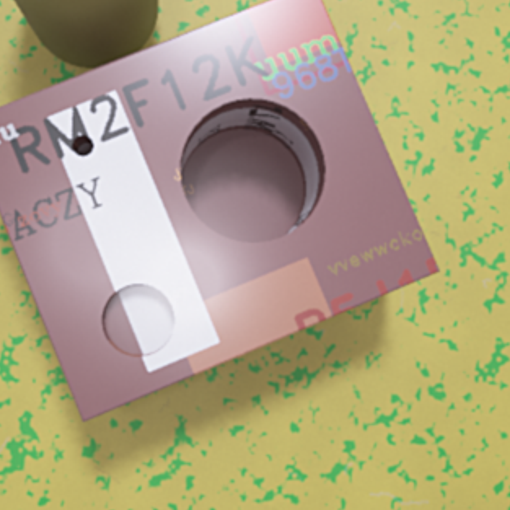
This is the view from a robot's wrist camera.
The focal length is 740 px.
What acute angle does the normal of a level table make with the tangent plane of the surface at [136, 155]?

90 degrees

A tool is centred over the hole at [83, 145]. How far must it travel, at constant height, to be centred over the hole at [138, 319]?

48mm

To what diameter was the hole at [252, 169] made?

39mm

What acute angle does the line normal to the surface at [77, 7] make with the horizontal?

0 degrees

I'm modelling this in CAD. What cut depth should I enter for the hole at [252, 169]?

35mm

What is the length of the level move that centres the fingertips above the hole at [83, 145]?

63mm

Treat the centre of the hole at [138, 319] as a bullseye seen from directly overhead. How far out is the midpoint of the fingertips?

17mm

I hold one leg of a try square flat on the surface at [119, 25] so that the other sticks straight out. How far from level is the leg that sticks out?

1 degree

